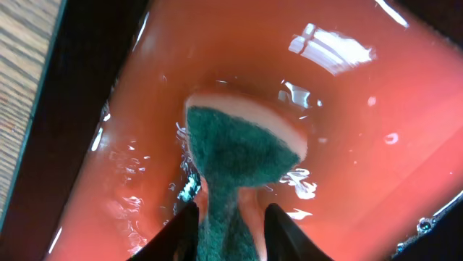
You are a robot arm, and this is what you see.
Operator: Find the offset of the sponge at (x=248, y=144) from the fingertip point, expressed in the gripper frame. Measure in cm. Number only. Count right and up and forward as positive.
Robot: 0.7, 3.1, 0.2
